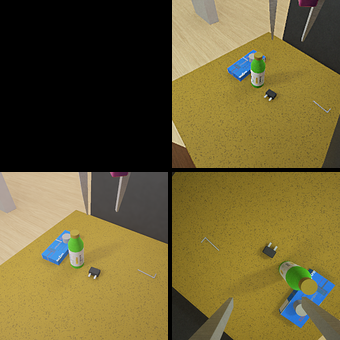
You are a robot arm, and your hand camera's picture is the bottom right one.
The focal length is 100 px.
I'd like the distance from the camera to point (220,257). Report lengths in centimetres. Digits only.
Answer: 35
Next, the distance between the box at (297,295) and the plug at (269,251). Report lengths in centimetres. Digits only.
Answer: 17
Distance from camera: which is greater, the cap at (299,308) or the bottle at (298,278)?
Answer: cap
Looking at this photo, what's the depth of the box at (297,295) (centimetres)? Digits only.
Answer: 33
